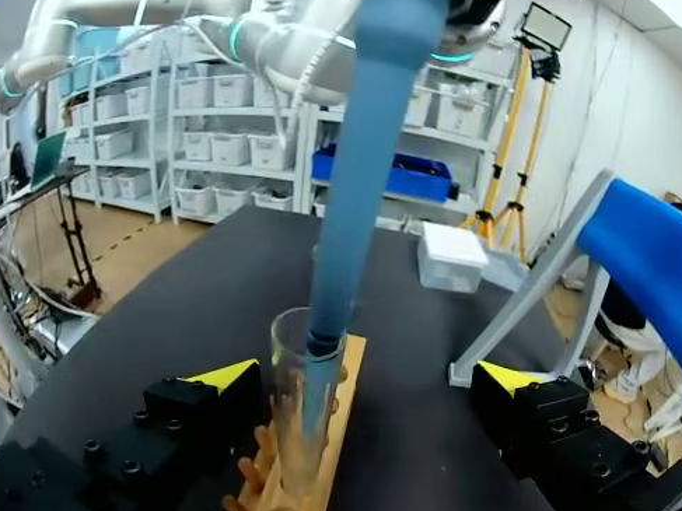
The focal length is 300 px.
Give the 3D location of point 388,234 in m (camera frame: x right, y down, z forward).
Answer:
(0.105, -0.047, 0.646)

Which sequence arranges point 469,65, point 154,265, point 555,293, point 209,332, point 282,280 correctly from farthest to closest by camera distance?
point 555,293, point 154,265, point 469,65, point 282,280, point 209,332

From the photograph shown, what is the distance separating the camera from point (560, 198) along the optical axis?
190.9cm

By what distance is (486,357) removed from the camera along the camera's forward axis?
1.107 ft

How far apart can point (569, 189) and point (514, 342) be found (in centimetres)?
231.5

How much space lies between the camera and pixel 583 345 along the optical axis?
0.774 feet

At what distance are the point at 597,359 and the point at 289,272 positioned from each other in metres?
1.942

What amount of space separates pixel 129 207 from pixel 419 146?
9.376 ft

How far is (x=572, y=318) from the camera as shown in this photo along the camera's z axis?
163.1 cm

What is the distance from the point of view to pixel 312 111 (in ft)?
5.393

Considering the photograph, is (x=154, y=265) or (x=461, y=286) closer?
(x=461, y=286)

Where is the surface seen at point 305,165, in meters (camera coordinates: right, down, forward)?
(-0.228, -0.567, 1.811)

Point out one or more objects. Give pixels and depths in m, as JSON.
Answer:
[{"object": "test tube", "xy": [289, 402], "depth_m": 0.086}]

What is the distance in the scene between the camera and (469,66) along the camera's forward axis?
131.8cm

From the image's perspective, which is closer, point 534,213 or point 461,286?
point 461,286

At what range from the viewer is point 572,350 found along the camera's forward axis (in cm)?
24.9

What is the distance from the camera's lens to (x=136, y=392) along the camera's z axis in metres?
0.240

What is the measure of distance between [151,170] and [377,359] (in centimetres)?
254.9
